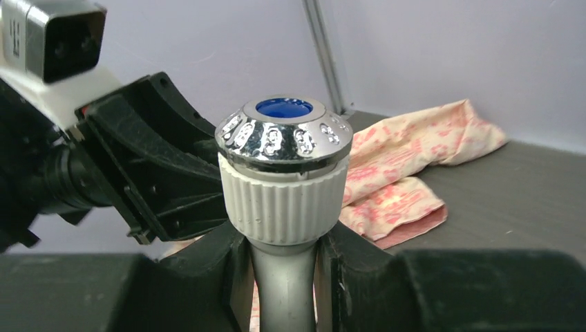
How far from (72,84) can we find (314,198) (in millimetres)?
173

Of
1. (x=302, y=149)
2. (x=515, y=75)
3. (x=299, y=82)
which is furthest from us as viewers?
(x=299, y=82)

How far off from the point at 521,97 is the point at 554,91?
0.047 m

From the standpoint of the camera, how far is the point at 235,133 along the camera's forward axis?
8.0cm

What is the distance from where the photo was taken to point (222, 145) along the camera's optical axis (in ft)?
0.262

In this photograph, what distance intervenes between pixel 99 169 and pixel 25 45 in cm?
7.2

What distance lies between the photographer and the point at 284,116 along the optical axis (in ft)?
0.279

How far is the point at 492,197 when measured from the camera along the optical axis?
481mm

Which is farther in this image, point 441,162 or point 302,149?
point 441,162

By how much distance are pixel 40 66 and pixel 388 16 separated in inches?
25.32

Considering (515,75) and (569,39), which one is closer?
(569,39)

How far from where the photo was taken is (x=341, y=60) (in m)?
0.807

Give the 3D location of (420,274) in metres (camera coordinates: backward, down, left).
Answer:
(-0.032, 0.011, -0.014)

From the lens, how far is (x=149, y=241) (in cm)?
19.7

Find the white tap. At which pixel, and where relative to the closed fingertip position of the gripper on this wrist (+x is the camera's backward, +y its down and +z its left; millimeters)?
(283, 200), offset (72, -10, -2)

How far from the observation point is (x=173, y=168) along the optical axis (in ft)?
0.579

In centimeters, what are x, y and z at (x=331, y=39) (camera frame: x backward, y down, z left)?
(-77.9, -34.2, -11.0)

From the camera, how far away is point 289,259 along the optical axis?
9.5cm
